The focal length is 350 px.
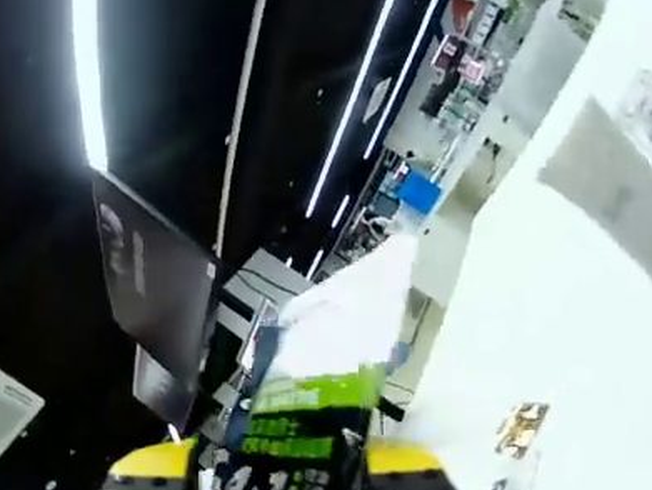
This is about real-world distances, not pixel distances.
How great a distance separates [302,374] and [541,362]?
0.37 m

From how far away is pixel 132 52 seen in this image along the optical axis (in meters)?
1.70

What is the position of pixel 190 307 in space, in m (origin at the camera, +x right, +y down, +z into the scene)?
(-0.252, 0.115, 0.613)

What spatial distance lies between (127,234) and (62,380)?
3058 millimetres

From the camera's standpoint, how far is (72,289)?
7.204 ft

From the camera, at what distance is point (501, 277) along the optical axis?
0.63 metres

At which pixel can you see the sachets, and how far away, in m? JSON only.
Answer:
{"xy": [516, 439], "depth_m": 0.287}

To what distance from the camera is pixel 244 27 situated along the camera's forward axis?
7.815ft

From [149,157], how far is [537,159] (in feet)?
8.29

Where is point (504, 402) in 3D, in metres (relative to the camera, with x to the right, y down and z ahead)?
(0.228, 0.183, 0.360)

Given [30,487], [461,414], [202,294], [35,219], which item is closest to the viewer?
[461,414]

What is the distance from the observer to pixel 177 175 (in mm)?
2823

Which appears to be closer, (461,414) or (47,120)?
(461,414)

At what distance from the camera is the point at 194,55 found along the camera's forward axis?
2165 mm

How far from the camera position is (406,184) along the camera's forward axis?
3.00 m

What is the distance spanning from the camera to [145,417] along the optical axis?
394.5cm

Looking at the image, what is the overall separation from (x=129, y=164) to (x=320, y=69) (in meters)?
2.52

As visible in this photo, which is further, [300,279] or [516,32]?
[300,279]
